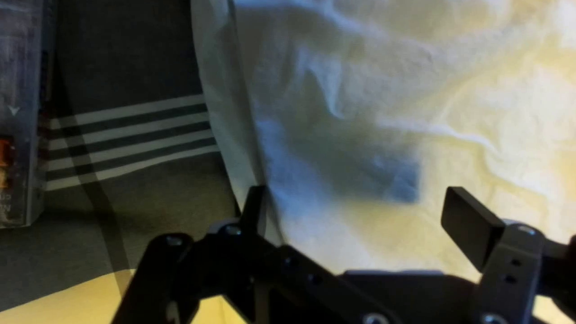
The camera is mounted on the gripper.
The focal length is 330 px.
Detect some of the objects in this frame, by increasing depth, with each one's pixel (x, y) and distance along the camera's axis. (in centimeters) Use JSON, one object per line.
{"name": "clear plastic box", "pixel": [27, 27], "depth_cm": 14.6}
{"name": "white cloth", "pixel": [364, 113], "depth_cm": 15.5}

